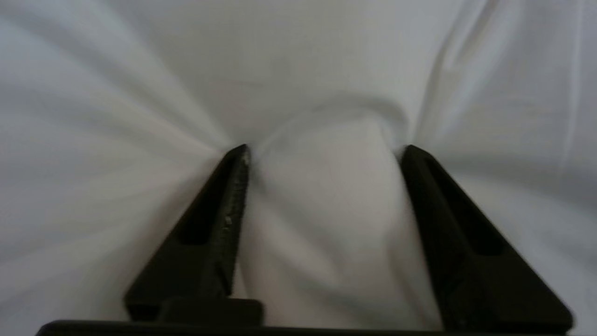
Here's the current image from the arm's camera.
Input: How far does the spot at x=557, y=17 lie from the point of view of this shot (centimeters)? Tell me briefly.
Output: About 12.7 cm.
Input: the depth at the spot at x=442, y=56 (centimeters)? Tell me briefly.
Output: Approximately 12.1 cm.
Input: Depth to the spot at x=486, y=19, please. In centimeters, please. Tell me briefly.
Output: Maybe 12.6 cm.
Input: What's the depth of the spot at x=164, y=24 in this frame (centimeters)? Tell me briefly.
Output: It's roughly 11.7 cm from the lens.
Input: From this vantage point, how far off is the spot at x=171, y=72 (centimeters)? Tell me briefly.
Output: I'd say 11.3 cm.
Input: For the log: distance between the spot at x=486, y=19 and the spot at x=444, y=54 (centimeters)? Tell me briefly.
Output: Best guess: 2.7 cm.
Input: Range to the spot at x=444, y=54 (centimeters)? Tell me briefly.
Output: It's roughly 12.1 cm from the lens.
